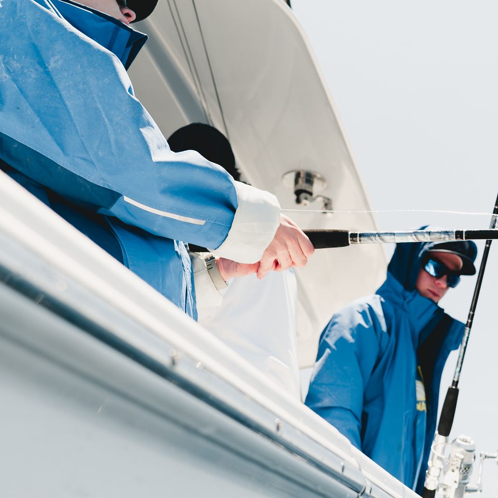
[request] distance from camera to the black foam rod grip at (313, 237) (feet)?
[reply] 7.2 feet.
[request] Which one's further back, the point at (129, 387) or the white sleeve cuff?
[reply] The white sleeve cuff.
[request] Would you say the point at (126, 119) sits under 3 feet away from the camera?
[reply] Nope.
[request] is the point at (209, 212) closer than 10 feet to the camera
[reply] Yep.
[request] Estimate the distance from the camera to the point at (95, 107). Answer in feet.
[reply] 5.0 feet.
